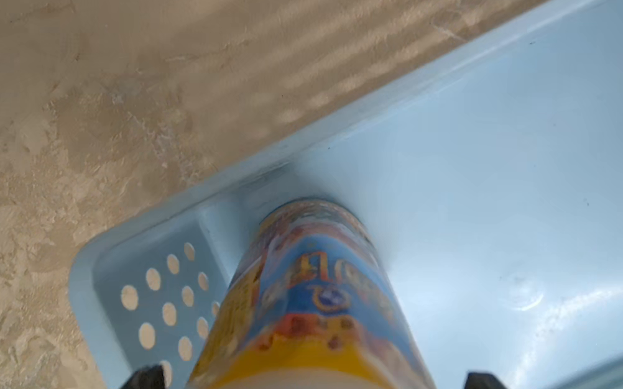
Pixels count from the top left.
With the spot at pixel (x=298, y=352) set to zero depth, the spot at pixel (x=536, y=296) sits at 11.6cm.
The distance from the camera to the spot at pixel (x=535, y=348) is 21.0cm.
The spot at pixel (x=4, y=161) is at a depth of 23.0cm.
